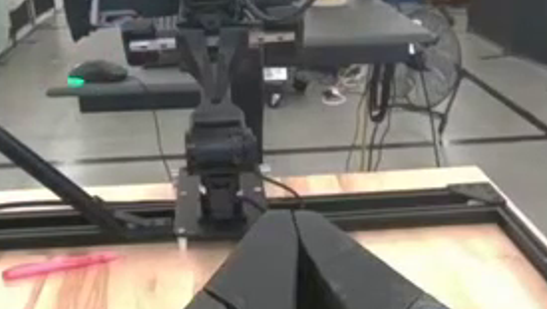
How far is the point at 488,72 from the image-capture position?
14.223 feet

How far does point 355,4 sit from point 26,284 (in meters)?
1.114

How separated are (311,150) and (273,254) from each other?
126.24 inches

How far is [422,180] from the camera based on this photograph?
970 mm

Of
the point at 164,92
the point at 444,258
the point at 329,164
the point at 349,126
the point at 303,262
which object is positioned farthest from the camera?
the point at 349,126

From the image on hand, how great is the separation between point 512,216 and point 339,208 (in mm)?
223

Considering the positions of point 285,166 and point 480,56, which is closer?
point 285,166

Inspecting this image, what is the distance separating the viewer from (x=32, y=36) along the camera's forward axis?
5.436m

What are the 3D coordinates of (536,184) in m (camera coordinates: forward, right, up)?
(2.924, 1.147, -0.128)

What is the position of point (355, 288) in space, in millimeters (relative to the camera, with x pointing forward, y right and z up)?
(78, 9, -16)

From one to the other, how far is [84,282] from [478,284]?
0.456 metres

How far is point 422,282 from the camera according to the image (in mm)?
761

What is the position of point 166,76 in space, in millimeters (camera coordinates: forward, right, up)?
(1285, -218, 157)

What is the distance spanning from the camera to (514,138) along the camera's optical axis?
11.073ft

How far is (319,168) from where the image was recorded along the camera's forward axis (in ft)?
10.227

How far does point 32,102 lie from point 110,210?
342.4cm

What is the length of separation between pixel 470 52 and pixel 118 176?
9.582 ft

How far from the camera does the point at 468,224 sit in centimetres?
87.9

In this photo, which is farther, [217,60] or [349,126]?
[349,126]

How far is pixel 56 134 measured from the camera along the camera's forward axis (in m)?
3.487

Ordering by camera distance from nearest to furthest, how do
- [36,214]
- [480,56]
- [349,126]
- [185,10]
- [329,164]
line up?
[185,10], [36,214], [329,164], [349,126], [480,56]

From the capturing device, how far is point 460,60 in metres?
4.353

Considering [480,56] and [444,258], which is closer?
[444,258]
